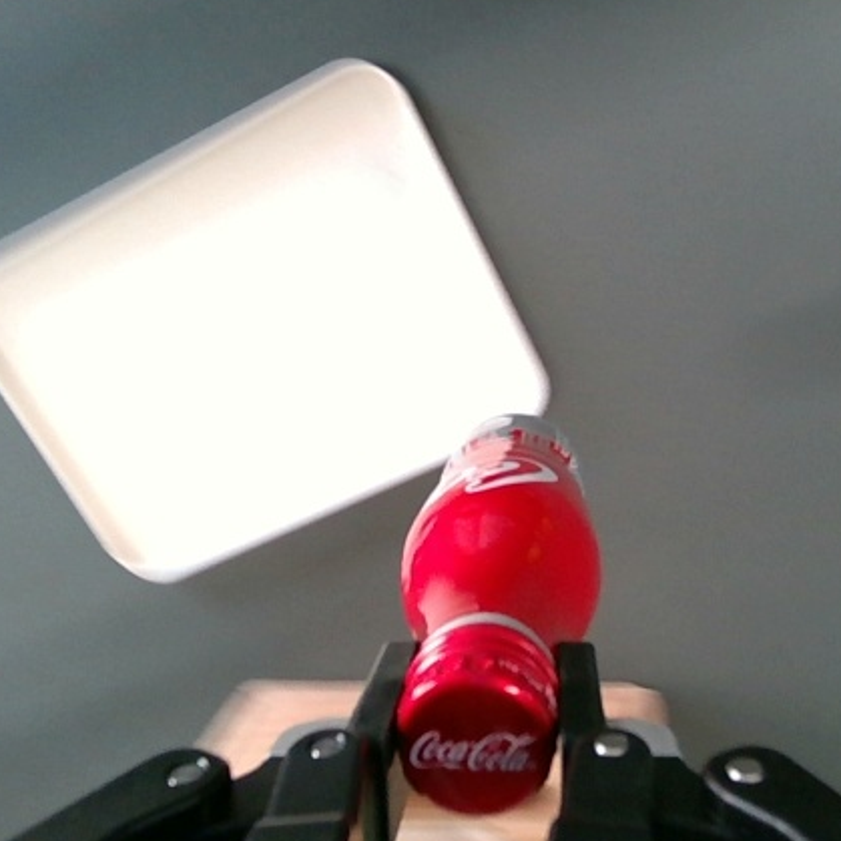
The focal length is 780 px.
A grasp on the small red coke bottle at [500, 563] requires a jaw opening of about 4.2 cm.
